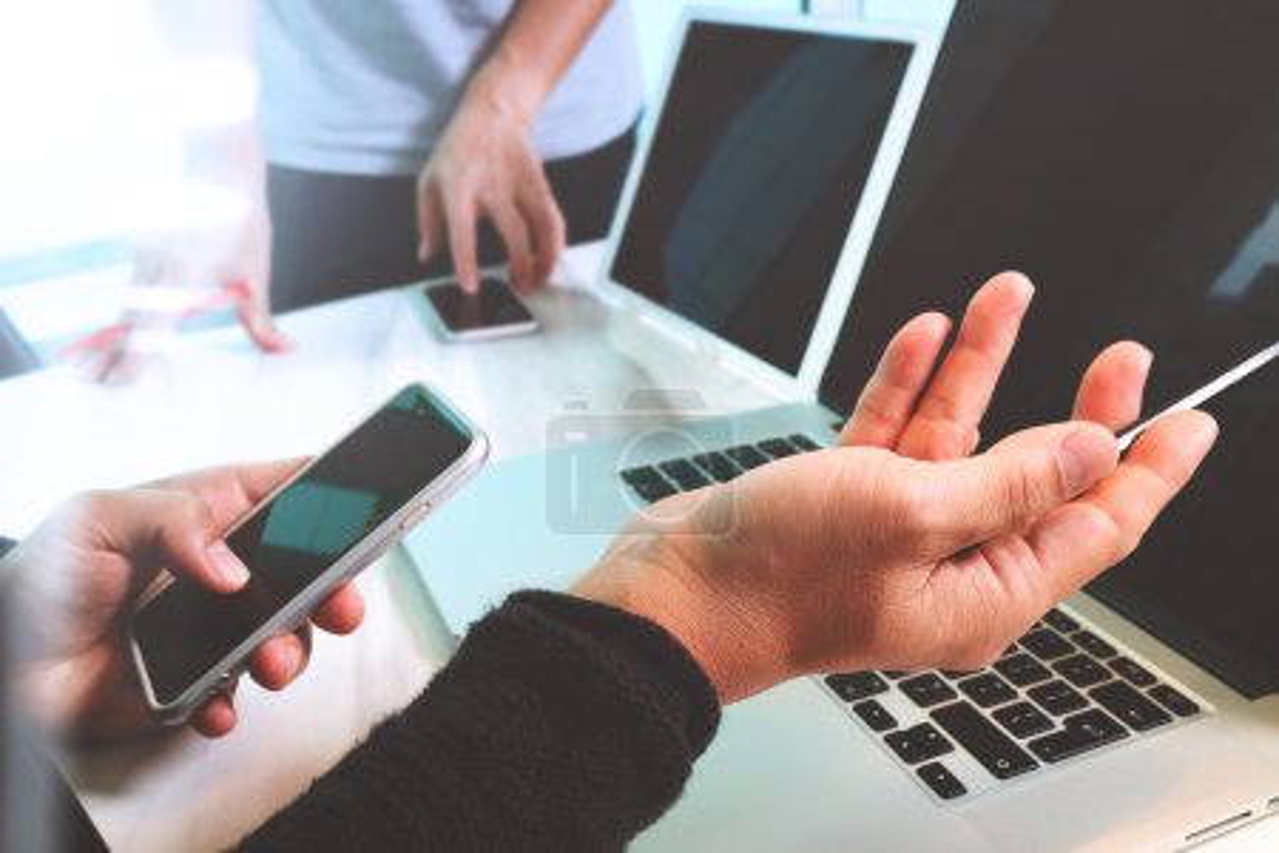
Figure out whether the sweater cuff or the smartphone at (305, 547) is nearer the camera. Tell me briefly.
the sweater cuff
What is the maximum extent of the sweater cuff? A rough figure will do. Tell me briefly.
Estimated 7 centimetres.
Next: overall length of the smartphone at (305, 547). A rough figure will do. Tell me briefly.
About 15 centimetres.
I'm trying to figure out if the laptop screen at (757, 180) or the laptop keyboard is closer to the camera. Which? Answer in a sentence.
The laptop keyboard is closest.
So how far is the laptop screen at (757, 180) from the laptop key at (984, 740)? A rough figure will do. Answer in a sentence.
They're about 37 centimetres apart.
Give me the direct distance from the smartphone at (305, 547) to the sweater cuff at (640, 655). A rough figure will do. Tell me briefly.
15 centimetres
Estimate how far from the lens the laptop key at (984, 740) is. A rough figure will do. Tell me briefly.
46 centimetres.
